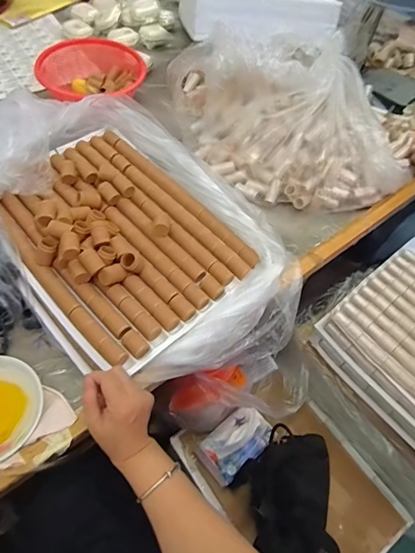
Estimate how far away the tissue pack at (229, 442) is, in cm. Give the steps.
Opposite edges: (208, 470), (262, 416)
True size ~ 15.4 cm
Size in the image = sqrt((262 - 208)**2 + (470 - 416)**2) = 76 px
Focal length ~ 380 px
Depth = focal length * true size / size in the image = 380 * 15.4 / 76 = 77.0 cm
